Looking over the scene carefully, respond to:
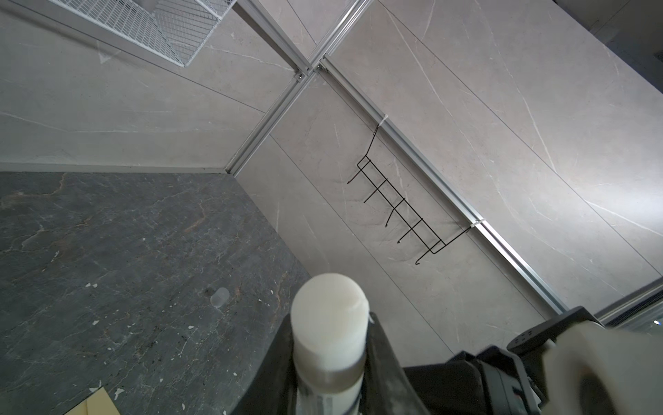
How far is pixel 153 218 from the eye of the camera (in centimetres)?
47.4

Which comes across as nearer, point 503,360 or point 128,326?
point 503,360

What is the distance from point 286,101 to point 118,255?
57.8 centimetres

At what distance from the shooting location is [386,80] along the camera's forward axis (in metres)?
0.692

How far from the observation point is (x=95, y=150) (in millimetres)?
456

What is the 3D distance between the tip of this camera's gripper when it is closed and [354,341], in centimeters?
3.6

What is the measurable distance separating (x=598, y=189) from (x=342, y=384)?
82.2 centimetres

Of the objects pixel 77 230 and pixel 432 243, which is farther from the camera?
pixel 432 243

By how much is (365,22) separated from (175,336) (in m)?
0.845

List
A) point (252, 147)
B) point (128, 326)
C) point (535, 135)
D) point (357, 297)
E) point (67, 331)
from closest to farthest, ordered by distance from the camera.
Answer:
point (357, 297), point (67, 331), point (128, 326), point (535, 135), point (252, 147)

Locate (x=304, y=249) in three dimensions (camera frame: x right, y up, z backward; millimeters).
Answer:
(-94, -172, -814)

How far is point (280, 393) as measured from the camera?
62mm

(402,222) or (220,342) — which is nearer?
(220,342)

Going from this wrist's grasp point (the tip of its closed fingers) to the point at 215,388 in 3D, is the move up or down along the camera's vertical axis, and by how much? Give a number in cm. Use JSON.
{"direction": "down", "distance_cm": 22.6}

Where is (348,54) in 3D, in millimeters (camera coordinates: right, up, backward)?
(54, 411, -719)

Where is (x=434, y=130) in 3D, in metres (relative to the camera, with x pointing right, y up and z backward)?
(0.296, 0.177, -0.664)

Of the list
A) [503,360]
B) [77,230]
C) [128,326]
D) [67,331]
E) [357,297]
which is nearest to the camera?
[357,297]

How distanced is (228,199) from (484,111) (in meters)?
0.759

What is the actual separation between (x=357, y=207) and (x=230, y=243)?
0.386m

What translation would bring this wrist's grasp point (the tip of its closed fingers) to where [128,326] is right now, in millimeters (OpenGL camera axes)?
(-289, -123, -237)

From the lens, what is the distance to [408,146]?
2.169 ft

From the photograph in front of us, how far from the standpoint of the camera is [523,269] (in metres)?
0.610

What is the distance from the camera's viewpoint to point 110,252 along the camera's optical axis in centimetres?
37.5

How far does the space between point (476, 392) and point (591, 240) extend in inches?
29.23

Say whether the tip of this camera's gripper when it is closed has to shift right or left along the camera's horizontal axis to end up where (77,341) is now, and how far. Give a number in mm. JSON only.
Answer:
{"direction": "left", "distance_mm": 313}

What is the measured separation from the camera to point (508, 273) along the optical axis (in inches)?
24.98

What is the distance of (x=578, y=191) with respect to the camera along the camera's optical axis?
576 millimetres
